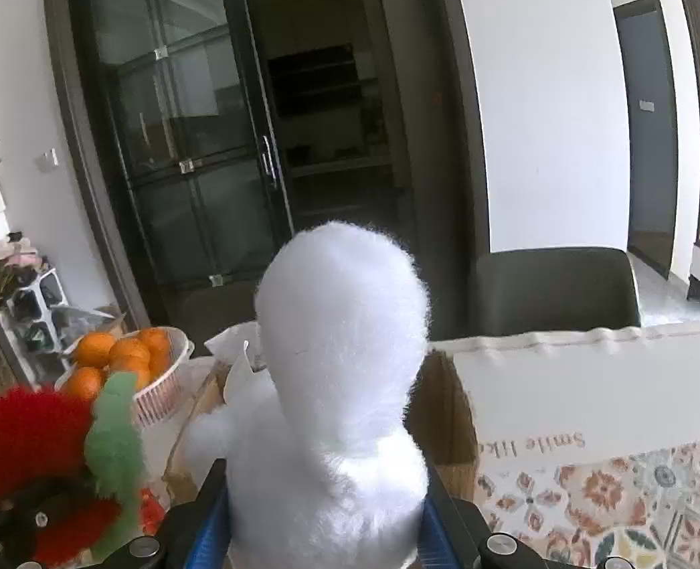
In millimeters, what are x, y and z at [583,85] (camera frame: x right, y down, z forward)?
(826, -747, 1180)

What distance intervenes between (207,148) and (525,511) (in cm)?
157.7

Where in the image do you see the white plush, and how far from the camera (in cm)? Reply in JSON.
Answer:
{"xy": [334, 435], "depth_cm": 8.3}

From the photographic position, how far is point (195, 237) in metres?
1.66

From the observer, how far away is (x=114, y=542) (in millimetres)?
121

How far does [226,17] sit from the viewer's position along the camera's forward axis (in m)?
1.27

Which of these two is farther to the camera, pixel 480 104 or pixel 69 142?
pixel 69 142

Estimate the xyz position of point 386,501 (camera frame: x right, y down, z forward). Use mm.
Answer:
(9, 49, 85)

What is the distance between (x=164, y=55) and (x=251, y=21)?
373 mm

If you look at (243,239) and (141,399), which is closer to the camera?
(141,399)

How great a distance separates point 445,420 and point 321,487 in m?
0.33

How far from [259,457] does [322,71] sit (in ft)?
8.82

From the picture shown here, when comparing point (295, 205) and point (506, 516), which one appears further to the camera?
point (295, 205)

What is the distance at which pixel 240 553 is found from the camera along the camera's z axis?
8.9 centimetres

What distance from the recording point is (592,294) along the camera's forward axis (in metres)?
0.70

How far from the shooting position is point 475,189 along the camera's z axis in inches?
54.17

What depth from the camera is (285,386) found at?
8.6 cm

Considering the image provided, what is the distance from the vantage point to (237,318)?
74.5 cm

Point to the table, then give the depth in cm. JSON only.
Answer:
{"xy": [649, 381], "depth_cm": 49.2}
